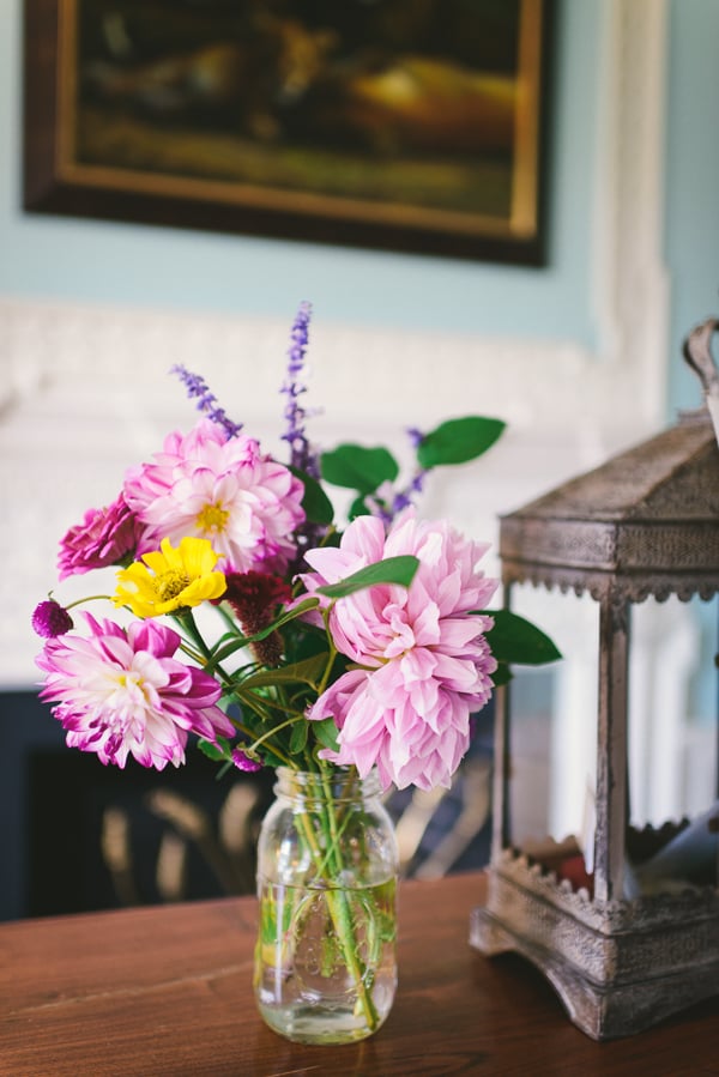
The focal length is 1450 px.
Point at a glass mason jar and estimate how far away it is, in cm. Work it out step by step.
Location: (326, 907)
Opposite edges: (324, 1041), (328, 770)
Size in the image = sqrt((328 - 324)^2 + (1041 - 770)^2) = 271 px
True size: about 13.9 cm
Depth = focal length * true size / size in the image = 1450 * 13.9 / 271 = 74.4 cm
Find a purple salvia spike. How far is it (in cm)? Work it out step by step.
Location: (294, 394)
Opposite edges: (300, 304), (300, 470)
Size in the image = 470 - 304 = 166 px
True size: about 8.5 cm
Depth = focal length * true size / size in the image = 1450 * 8.5 / 166 = 74.2 cm
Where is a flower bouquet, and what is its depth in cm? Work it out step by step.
Location: (291, 669)
Opposite edges: (303, 303), (363, 1034)
Size in the image = sqrt((363 - 303)^2 + (1034 - 303)^2) = 733 px
True size: about 35.2 cm
Depth = focal length * true size / size in the image = 1450 * 35.2 / 733 = 69.6 cm
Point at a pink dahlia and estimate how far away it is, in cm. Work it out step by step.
Location: (406, 652)
Opposite edges: (404, 786), (409, 510)
Size in the image = sqrt((409 - 404)^2 + (786 - 510)^2) = 276 px
True size: about 12.5 cm
Depth = focal length * true size / size in the image = 1450 * 12.5 / 276 = 65.7 cm
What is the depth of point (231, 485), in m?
0.694
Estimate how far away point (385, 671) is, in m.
0.651
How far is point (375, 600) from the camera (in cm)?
66.5
